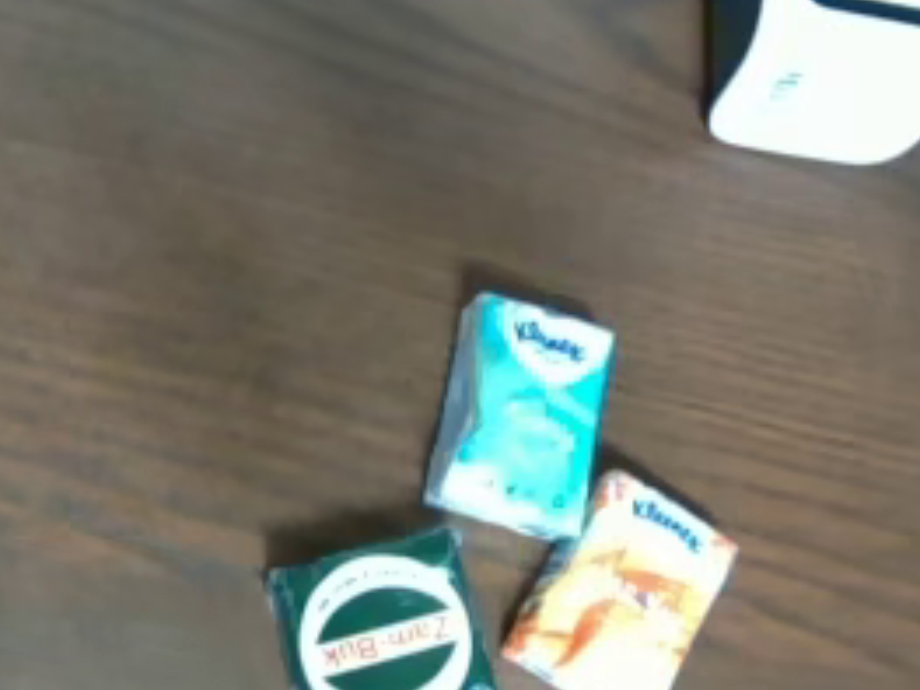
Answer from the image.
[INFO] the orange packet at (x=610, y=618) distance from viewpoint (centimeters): 37.4
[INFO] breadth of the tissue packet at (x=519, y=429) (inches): 2.0
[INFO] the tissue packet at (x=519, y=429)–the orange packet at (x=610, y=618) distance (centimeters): 6.9
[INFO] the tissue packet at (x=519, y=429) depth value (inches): 14.8
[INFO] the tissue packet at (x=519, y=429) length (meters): 0.076
